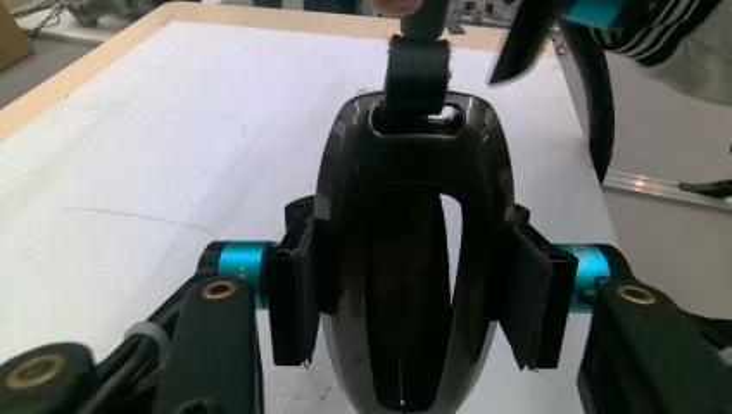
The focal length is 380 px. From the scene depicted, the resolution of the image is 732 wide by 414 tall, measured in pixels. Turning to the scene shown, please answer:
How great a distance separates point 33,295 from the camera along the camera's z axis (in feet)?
0.744

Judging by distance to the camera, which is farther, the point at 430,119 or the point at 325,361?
the point at 325,361

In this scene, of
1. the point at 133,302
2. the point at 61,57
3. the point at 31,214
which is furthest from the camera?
the point at 61,57

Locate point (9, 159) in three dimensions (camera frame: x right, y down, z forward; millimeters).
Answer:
(-296, -39, 309)

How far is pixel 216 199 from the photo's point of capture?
11.12 inches

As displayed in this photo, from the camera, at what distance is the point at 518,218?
8.8 cm

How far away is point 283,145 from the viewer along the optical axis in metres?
0.326

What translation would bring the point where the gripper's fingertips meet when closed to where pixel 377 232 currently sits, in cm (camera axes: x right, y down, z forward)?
(-0.7, -0.2, -3.1)

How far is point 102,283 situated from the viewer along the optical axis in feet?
0.766

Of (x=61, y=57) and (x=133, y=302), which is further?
(x=61, y=57)

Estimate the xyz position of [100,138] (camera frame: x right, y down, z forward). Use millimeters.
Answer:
(-235, -60, 329)

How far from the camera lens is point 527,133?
0.345 metres

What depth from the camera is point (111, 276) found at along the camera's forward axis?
237mm

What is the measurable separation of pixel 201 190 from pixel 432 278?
0.252m

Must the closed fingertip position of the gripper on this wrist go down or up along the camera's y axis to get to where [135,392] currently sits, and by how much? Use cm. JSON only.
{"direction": "down", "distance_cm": 2.0}

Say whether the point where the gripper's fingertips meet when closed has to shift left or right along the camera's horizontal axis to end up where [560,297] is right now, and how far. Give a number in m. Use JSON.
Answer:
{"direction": "right", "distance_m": 0.027}

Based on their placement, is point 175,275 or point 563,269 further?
point 175,275

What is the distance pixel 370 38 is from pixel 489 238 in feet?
1.482

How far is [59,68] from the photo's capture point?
5.572ft

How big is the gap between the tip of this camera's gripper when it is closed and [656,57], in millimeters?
196

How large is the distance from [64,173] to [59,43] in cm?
219.0

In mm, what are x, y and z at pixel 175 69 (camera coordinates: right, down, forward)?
(-211, -152, 412)

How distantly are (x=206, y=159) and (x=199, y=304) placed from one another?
0.278 metres

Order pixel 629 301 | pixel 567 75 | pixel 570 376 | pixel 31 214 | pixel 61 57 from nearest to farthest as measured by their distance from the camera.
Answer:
pixel 629 301 < pixel 570 376 < pixel 31 214 < pixel 567 75 < pixel 61 57

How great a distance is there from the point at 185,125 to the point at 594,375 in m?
0.362

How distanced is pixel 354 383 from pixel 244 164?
0.252 meters

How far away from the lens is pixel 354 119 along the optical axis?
78 millimetres
